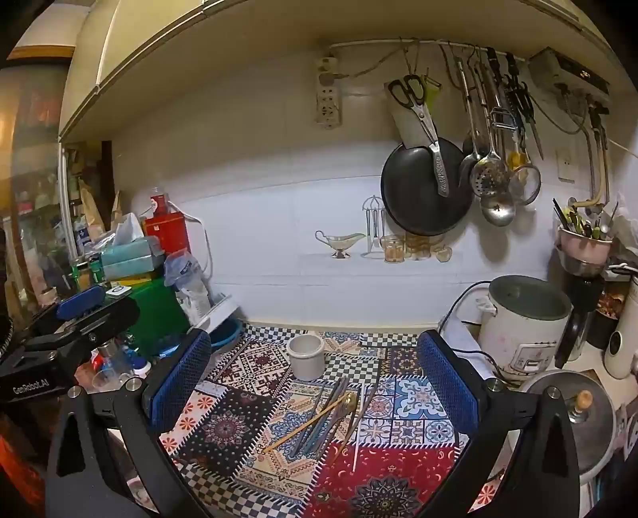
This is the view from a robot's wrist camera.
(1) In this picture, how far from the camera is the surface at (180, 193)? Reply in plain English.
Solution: I'd say 73.2 centimeters.
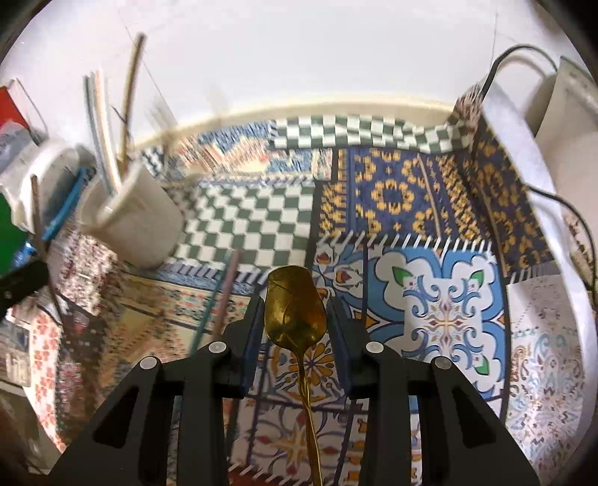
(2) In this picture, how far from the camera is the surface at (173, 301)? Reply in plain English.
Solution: I'd say 19.0 centimeters.
